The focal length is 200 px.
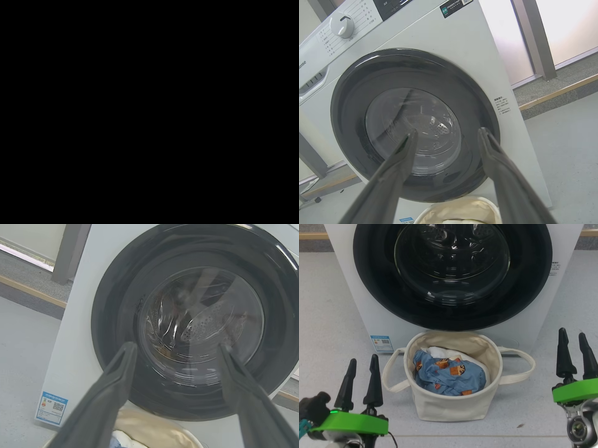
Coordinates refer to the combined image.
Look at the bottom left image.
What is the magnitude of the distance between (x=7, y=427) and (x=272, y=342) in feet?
2.37

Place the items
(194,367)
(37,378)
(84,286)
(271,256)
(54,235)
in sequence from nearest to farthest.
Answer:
1. (271,256)
2. (84,286)
3. (194,367)
4. (37,378)
5. (54,235)

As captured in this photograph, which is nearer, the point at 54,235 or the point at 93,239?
the point at 93,239

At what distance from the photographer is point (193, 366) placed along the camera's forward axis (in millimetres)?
554

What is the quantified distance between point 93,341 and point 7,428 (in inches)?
14.71

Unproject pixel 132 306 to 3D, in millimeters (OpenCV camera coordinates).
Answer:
(-37, -65, 454)

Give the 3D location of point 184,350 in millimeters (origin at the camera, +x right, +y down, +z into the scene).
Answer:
(92, 39, 546)

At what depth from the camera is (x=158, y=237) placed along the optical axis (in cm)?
36.6

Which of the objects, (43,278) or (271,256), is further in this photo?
(43,278)

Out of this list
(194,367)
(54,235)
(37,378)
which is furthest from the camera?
(54,235)

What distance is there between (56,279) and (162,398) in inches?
38.17

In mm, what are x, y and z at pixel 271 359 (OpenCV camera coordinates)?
(289, 57, 455)

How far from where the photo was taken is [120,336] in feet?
1.56

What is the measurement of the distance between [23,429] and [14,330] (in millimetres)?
500

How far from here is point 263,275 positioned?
1.263 feet

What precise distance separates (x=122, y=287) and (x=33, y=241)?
39.00 inches

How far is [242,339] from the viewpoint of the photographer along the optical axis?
0.49 meters

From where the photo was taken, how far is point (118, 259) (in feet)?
1.30

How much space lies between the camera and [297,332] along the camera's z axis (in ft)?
1.34

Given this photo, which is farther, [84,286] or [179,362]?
[179,362]

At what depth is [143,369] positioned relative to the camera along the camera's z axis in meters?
0.50

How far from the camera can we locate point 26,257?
114.2 cm

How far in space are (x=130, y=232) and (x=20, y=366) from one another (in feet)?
2.17
